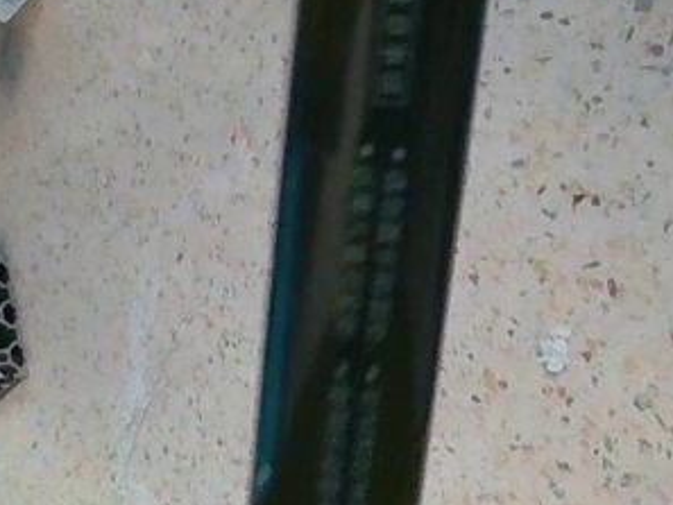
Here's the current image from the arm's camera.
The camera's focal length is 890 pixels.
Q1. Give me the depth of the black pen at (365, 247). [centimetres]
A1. 6.0 centimetres

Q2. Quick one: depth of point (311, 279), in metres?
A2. 0.061 metres

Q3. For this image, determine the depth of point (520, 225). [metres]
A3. 0.186 metres

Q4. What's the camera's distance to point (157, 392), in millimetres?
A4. 312 millimetres

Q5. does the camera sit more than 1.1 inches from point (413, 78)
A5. yes

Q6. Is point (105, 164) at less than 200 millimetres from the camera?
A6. no

